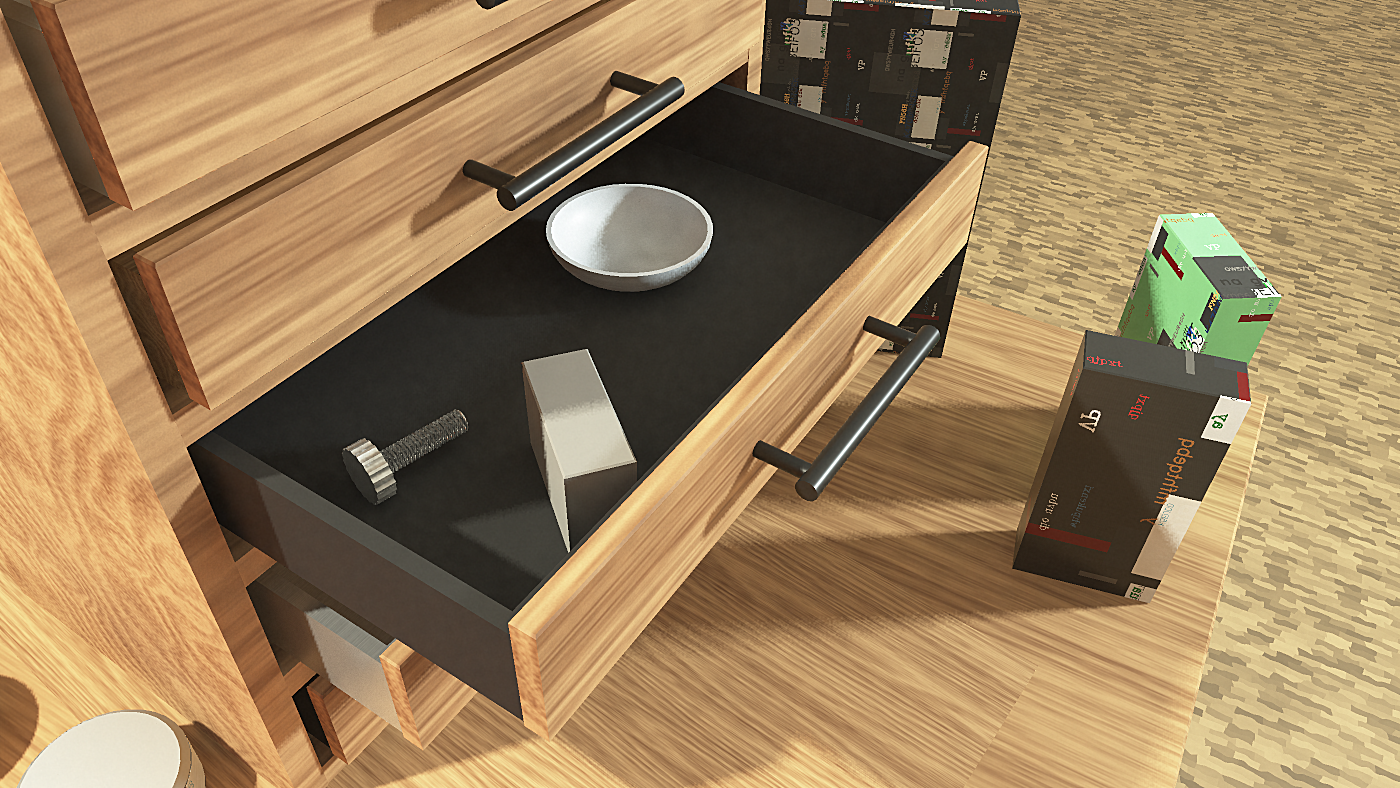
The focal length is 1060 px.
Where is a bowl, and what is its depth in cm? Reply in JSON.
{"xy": [629, 236], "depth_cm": 63.1}
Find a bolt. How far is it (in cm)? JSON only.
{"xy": [392, 459], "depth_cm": 47.1}
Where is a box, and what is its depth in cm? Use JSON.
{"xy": [1128, 463], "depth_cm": 61.8}
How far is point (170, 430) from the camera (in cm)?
39.6
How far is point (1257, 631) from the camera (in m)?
1.629
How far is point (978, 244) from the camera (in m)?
2.395
